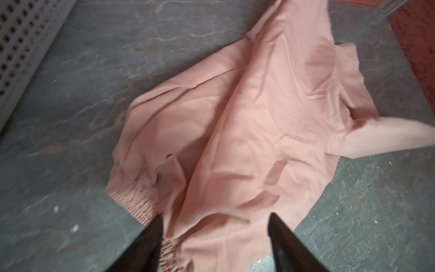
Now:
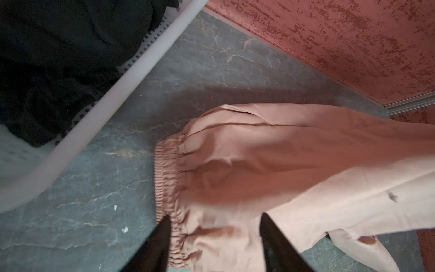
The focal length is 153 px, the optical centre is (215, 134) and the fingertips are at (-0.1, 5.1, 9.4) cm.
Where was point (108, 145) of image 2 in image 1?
[28, 147]
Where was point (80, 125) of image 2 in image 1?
out of view
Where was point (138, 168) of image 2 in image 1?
[73, 160]
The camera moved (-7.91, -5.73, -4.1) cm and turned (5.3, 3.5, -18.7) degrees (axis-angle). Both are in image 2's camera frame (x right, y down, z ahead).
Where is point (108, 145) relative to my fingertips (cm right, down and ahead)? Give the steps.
In image 1: (28, 147)
Lens distortion: small
With the camera's turn undone = (28, 147) rotated by (-5.3, -3.5, 18.7) degrees = (8, 96)
Parallax in x = 8 - 108 = -100 px
Pixels from centre = 8 - 215 = -207 px
Depth = (focal length × move right - pixels from centre × move ahead) / parallax = (153 × (-7.91) - (-207) × (-4.1)) / (-100) = (-1210.23 - 848.7) / (-100) = -2058.93 / (-100) = 20.6 cm
Right of the camera = (x - centre x) × depth / focal length = (108 - 215) × 20.6 / 153 = -14.4 cm
Down from the camera = (y - centre y) × depth / focal length = (145 - 134) × 20.6 / 153 = 1.5 cm
From the fingertips = (right, down, depth) - fingertips = (-14.4, 1.5, 20.6) - (-0.1, 5.1, 9.4) = (-14.3, -3.6, 11.2) cm
Between the fingers? no
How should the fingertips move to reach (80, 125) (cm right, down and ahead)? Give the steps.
In image 1: out of view, so can't triangulate
Depth by eye ≈ 11.2 cm
Right of the camera = (x - centre x) × depth / focal length = (80 - 215) × 11.2 / 153 = -9.9 cm
Down from the camera = (y - centre y) × depth / focal length = (125 - 134) × 11.2 / 153 = -0.7 cm
From the fingertips = (right, down, depth) - fingertips = (-9.9, -0.7, 11.2) - (-0.1, 5.1, 9.4) = (-9.8, -5.8, 1.8) cm
Between the fingers? no
